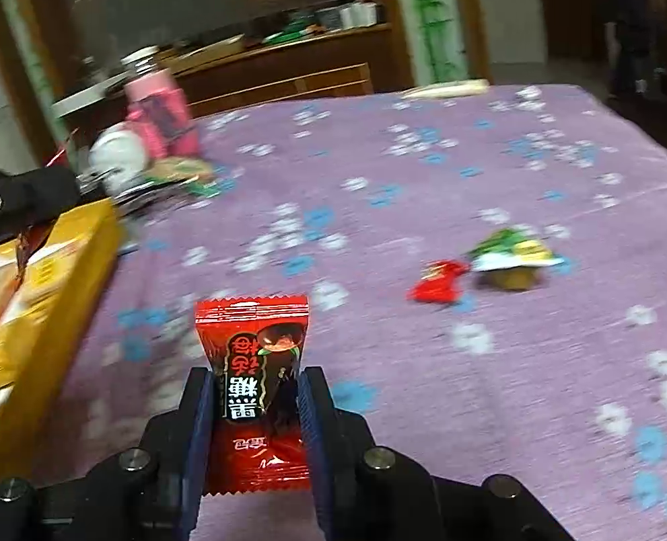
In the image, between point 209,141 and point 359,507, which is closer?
point 359,507

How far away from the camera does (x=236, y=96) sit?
119.4 centimetres

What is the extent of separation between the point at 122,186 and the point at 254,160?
17.1 cm

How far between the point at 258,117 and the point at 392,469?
669 mm

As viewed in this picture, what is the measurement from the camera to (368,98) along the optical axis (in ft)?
2.095

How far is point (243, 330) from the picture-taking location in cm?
12.8

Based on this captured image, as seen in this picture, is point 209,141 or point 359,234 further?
point 209,141

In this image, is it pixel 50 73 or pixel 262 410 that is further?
pixel 50 73

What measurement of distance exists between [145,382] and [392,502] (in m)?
0.215

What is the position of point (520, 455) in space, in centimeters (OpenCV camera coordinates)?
(9.2, 8.5, 16.7)

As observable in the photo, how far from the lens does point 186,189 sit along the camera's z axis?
44.5 cm

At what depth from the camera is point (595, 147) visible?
1.297 feet

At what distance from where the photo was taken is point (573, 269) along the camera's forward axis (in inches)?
10.31

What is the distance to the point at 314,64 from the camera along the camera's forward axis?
114.1cm

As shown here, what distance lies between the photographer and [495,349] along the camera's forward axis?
0.727 feet

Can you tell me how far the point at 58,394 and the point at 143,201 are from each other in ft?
0.927

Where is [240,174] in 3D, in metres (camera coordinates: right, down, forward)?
(-0.111, -0.118, 0.487)
